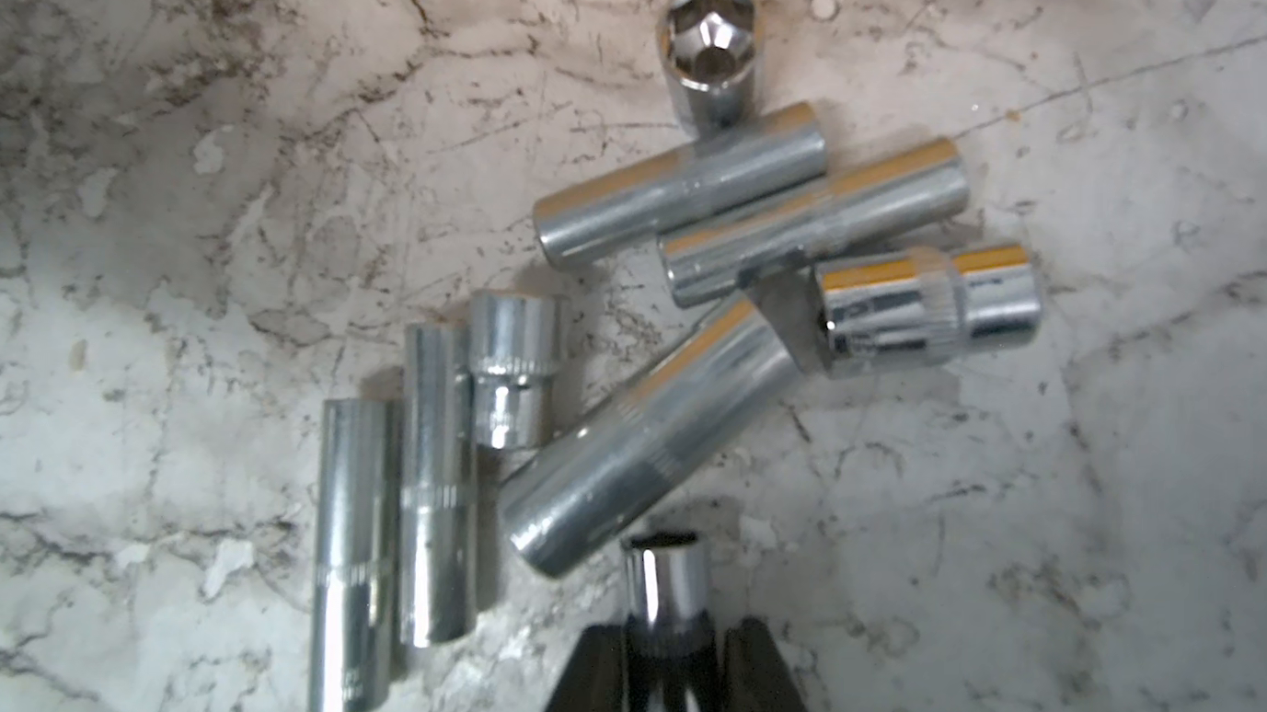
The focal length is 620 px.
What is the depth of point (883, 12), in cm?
10.7
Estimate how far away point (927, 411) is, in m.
0.100
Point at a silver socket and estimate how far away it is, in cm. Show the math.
Pixel: (764, 154)
Edges: (538, 239), (821, 134)
Apparent span = √((821 - 538)² + (239 - 134)²) = 302 px
Actual span ≈ 4.9 cm
Depth = focal length · actual span / apparent span = 620 · 4.9 / 302 = 10.1 cm
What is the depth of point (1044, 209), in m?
0.101
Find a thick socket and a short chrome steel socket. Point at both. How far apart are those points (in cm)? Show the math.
Thick socket: pixel (881, 200), depth ≈ 9.7 cm
Short chrome steel socket: pixel (512, 322), depth ≈ 9.7 cm
Difference in the image plane ≈ 6.1 cm
Depth difference = 9.7 - 9.7 = 0.0 cm
Distance = √(difference in the image plane² + depth difference²) = √(6.1² + 0.0²) = 6.1 cm
